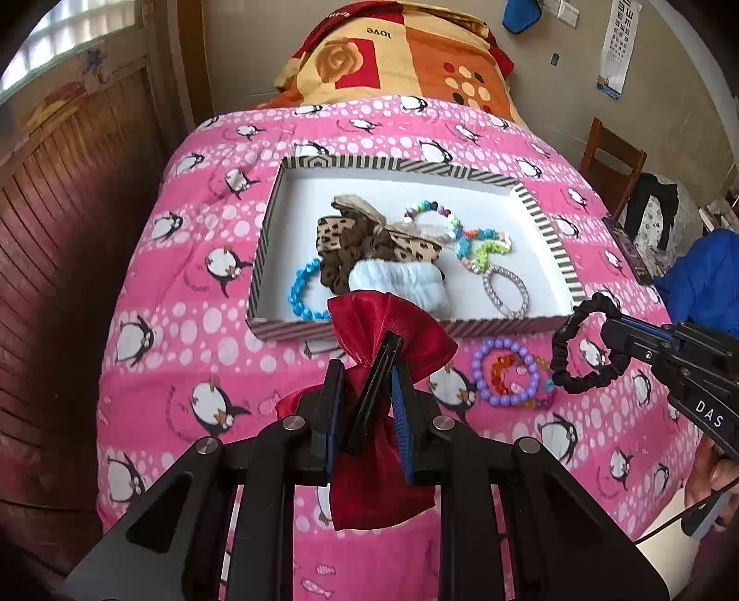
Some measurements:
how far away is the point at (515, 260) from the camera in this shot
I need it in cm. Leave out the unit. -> 29.8
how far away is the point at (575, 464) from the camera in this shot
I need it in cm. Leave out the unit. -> 17.9
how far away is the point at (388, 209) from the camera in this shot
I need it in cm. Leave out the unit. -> 31.5
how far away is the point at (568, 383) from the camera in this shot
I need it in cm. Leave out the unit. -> 13.9
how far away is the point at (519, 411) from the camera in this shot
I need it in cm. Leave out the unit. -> 20.8
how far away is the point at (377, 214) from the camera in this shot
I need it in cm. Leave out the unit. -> 26.6
